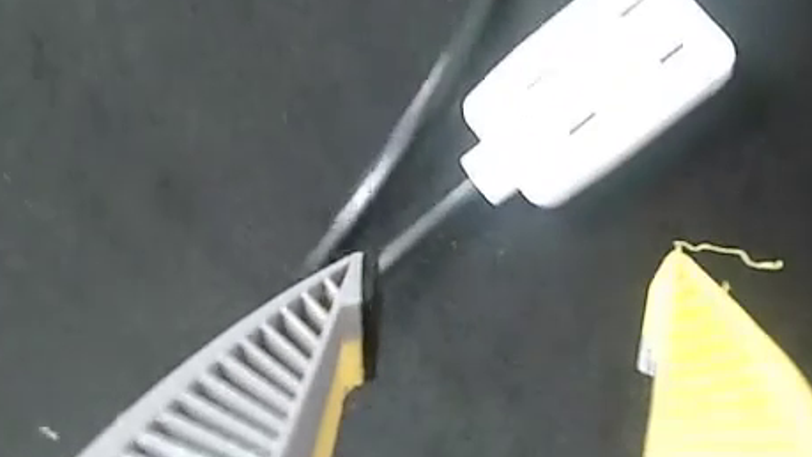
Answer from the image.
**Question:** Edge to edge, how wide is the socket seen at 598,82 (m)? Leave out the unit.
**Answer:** 0.03

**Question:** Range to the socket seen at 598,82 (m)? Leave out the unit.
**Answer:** 0.16

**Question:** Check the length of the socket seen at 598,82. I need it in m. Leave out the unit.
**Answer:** 0.06

